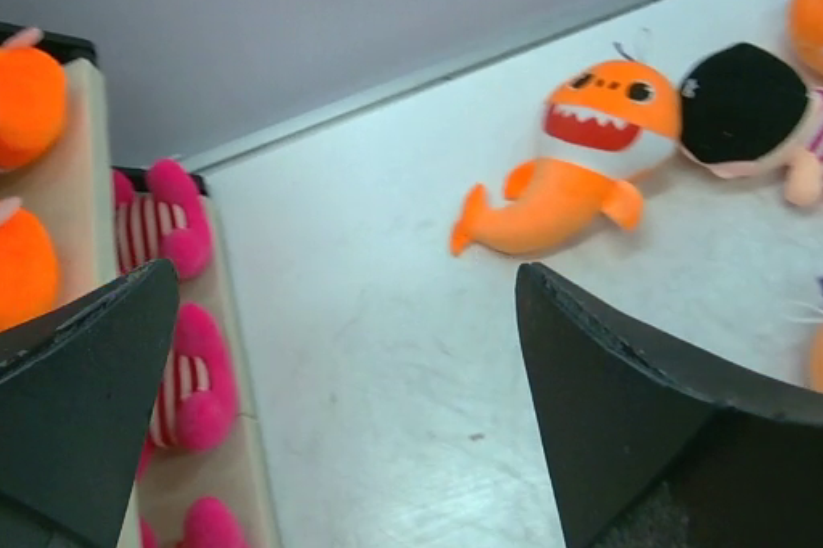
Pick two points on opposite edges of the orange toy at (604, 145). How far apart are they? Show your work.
Real size ≈ 19.2 cm
Endpoints: (514, 254), (663, 77)
Size in the image = √((663 − 514)² + (254 − 77)²) = 231 px
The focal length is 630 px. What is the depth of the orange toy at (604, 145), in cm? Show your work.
Distance from the camera = focal length × real size / size in the image = 630 × 19.2 / 231 = 52.4 cm
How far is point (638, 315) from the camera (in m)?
0.518
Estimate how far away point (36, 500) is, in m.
0.087
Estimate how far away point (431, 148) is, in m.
0.647
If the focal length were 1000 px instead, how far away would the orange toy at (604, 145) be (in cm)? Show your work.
Distance from the camera = focal length × real size / size in the image = 1000 × 19.2 / 231 = 83.1 cm
